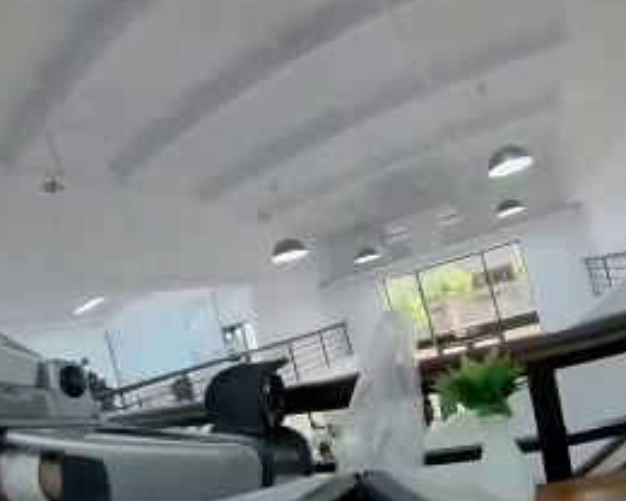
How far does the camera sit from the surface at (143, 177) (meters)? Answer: 5.175 meters
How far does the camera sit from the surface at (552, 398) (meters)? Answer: 0.660 meters
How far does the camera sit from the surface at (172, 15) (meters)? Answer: 2.915 meters
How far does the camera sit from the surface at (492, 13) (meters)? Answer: 3.401 meters
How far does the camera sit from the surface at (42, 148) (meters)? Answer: 3.658 meters
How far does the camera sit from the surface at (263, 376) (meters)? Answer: 0.816 meters
